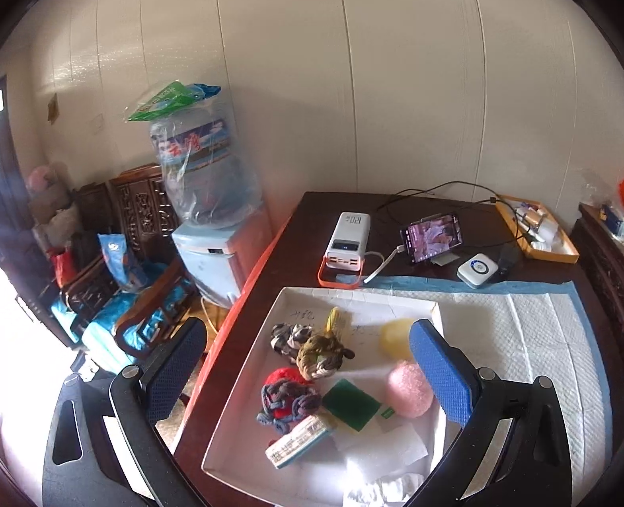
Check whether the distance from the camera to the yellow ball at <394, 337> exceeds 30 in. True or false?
false

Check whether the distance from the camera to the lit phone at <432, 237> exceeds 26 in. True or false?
false

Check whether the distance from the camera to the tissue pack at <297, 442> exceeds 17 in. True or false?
false

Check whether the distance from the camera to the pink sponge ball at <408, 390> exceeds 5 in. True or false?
true

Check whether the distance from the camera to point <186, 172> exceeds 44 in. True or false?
false

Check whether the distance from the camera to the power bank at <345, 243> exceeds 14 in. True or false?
true

